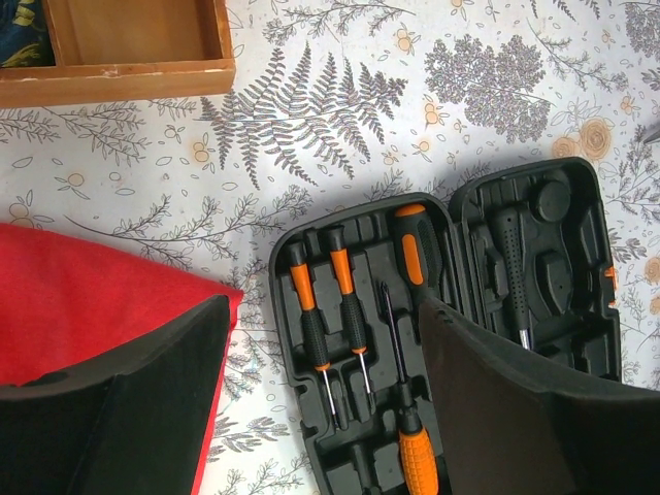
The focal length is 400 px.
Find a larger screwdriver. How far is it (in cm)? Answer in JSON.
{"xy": [418, 458], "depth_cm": 30.9}
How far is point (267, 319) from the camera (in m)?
0.294
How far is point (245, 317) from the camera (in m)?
0.289
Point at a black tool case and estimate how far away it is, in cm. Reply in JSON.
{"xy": [551, 201], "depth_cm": 34.1}
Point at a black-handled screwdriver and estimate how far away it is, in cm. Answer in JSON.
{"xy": [349, 308], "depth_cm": 28.4}
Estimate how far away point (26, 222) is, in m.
0.242
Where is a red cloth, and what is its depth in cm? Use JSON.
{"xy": [78, 298], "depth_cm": 23.8}
